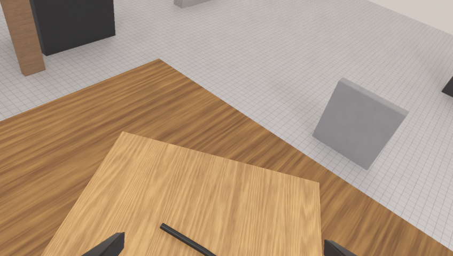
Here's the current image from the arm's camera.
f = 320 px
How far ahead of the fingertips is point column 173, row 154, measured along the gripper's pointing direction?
291 mm.

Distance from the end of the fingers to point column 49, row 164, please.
331 mm.

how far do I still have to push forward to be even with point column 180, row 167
276 mm.

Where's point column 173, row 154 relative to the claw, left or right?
Left.

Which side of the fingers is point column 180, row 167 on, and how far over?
Left by 50 mm.

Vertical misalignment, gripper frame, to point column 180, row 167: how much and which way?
Up by 4 mm.

